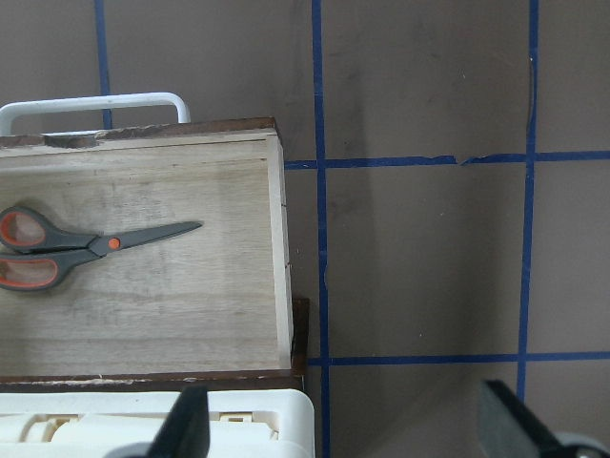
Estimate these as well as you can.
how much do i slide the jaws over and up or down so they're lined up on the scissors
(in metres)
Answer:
0.25 m to the left and 0.01 m up should do it.
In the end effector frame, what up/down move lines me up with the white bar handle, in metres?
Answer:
Approximately 0.14 m up.
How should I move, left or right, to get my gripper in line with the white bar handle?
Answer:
Confirmed: left.
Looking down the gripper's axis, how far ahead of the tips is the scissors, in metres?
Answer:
0.24 m along the approach axis.
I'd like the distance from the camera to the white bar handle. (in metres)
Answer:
It's roughly 0.37 m from the lens.
